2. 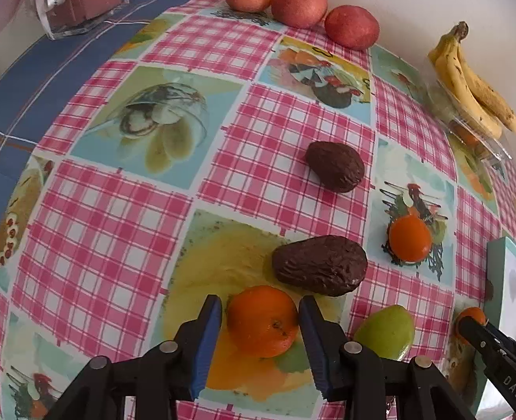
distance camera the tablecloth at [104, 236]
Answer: 13.7 cm
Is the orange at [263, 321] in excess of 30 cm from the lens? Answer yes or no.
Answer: No
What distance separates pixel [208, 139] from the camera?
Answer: 17.5 cm
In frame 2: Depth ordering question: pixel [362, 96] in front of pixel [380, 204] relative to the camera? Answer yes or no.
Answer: No
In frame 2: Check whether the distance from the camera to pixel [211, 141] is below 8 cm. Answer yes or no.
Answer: No
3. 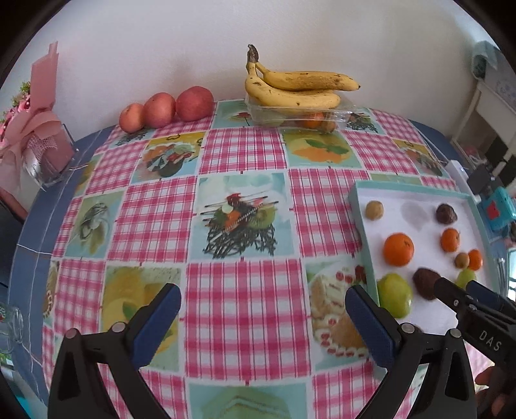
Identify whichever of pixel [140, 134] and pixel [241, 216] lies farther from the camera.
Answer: Pixel [140, 134]
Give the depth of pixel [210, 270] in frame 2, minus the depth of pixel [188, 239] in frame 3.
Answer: -7.8 cm
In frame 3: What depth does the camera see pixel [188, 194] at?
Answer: 25.1 cm
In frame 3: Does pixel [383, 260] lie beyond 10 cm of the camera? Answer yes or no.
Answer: Yes
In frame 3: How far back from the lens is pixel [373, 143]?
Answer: 30.8 cm
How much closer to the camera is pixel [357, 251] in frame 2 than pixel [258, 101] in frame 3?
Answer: 13.1 cm
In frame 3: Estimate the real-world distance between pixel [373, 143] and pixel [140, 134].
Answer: 47.8 cm
